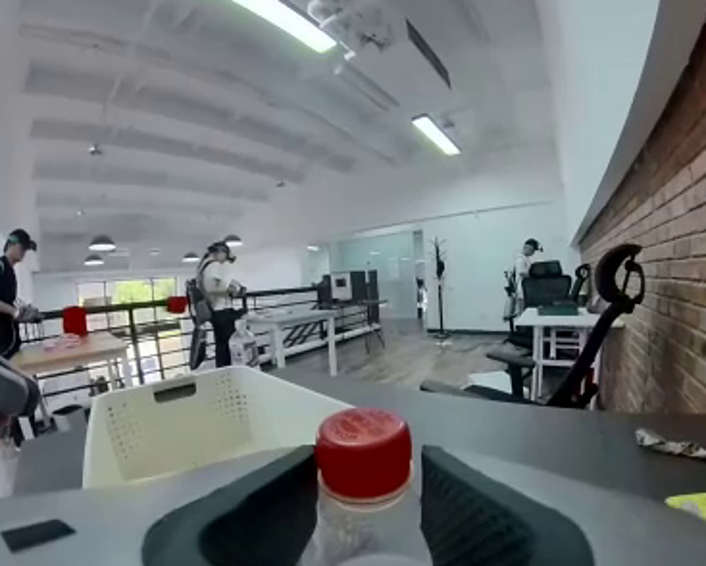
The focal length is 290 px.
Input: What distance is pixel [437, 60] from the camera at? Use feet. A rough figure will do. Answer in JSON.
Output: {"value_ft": 7}
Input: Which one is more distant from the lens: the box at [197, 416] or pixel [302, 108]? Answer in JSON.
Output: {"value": "pixel [302, 108]"}
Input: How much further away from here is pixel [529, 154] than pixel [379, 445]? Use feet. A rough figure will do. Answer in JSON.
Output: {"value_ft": 13}
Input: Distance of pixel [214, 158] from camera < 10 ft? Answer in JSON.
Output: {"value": false}
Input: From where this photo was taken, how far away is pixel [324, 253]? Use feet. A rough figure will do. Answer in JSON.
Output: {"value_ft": 19}
